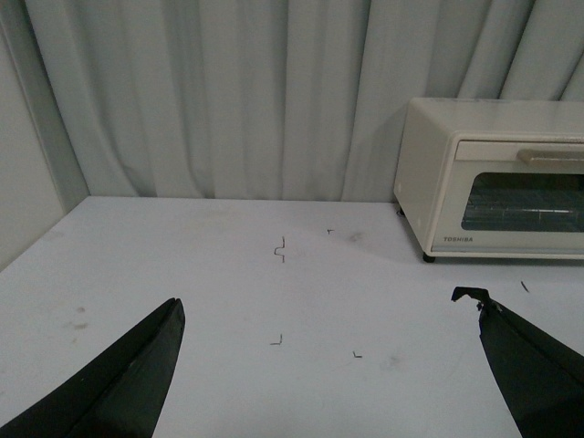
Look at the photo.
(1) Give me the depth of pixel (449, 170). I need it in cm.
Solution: 45.3 cm
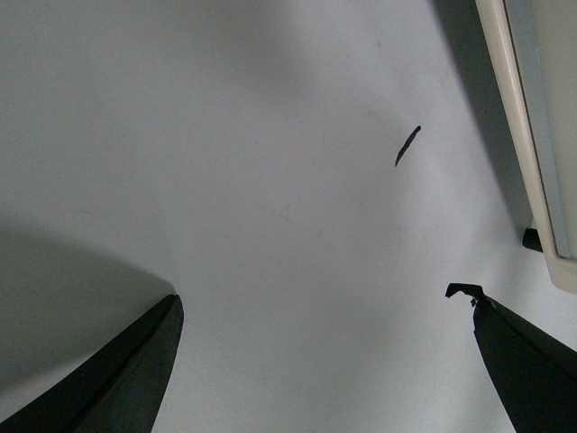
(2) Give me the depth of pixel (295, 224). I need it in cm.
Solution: 12.2 cm
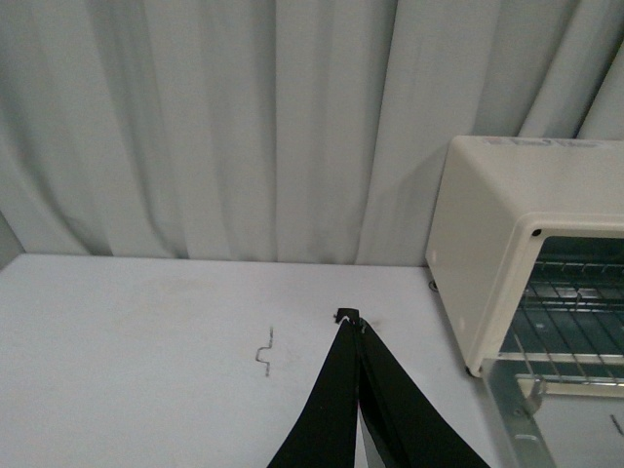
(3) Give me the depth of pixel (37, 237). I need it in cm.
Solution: 56.8 cm
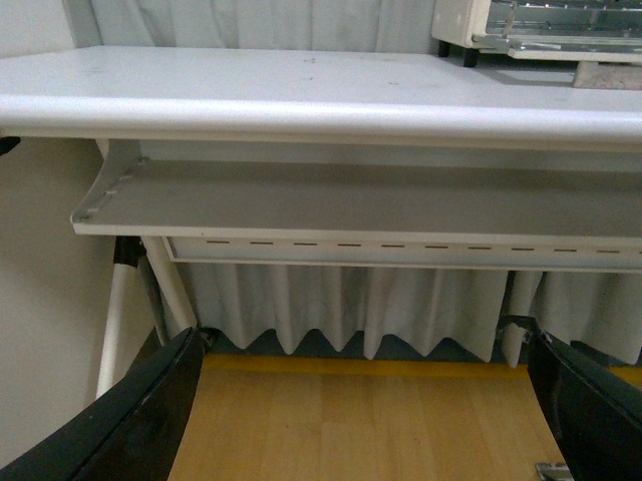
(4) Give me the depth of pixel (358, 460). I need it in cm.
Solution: 79.3 cm
